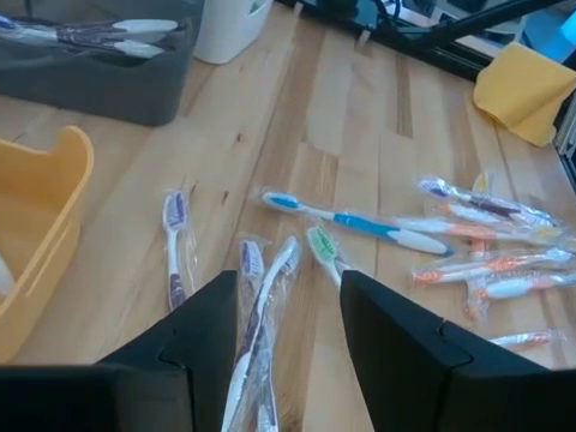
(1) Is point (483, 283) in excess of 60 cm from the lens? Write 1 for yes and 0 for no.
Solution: 0
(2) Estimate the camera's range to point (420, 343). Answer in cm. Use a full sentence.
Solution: Point (420, 343) appears at a camera distance of 6.7 cm.
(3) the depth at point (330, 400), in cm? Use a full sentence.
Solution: From where the picture was taken, point (330, 400) is about 24.8 cm away.
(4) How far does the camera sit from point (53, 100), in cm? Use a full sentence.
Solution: The distance between the lens and point (53, 100) is 31.4 cm.
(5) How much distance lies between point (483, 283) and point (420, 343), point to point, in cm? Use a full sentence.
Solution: Point (483, 283) and point (420, 343) sit about 32.6 cm from each other.
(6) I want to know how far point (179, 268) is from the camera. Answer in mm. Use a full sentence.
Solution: The distance from the camera to point (179, 268) is 265 mm.
